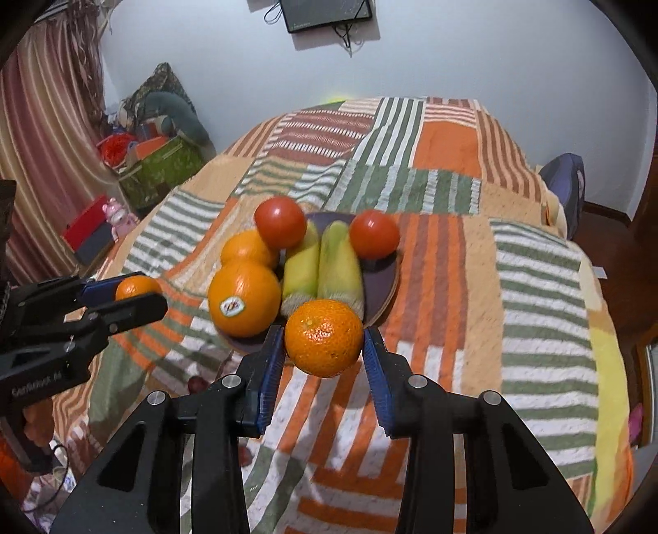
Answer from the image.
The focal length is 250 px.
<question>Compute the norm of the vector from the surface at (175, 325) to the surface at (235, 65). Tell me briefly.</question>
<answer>The 3D distance between the surface at (175, 325) and the surface at (235, 65) comes to 142.8 cm.</answer>
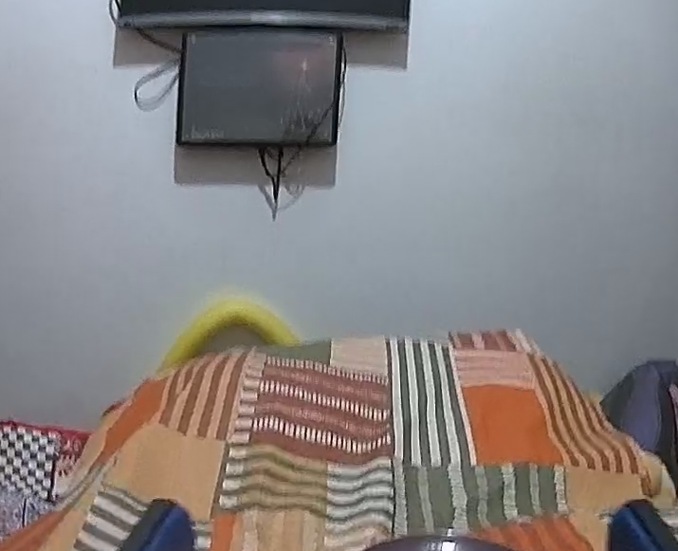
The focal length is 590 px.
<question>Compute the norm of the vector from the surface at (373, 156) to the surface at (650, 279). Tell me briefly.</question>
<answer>The 3D distance between the surface at (373, 156) and the surface at (650, 279) comes to 97.2 cm.</answer>
